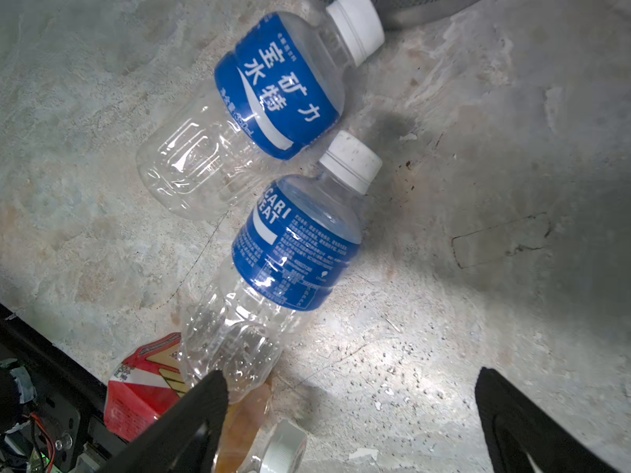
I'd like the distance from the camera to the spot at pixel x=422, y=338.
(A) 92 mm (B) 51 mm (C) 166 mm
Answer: C
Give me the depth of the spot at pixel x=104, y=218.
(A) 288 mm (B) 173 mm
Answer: A
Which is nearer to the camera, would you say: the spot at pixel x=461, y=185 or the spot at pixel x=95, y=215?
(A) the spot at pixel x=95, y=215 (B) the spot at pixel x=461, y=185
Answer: B
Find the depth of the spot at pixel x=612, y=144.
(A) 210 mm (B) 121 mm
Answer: B
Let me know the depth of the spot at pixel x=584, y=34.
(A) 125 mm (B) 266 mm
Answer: A
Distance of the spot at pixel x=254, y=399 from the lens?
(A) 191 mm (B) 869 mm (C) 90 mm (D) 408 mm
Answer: A
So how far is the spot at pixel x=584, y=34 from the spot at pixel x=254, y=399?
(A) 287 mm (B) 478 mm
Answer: A
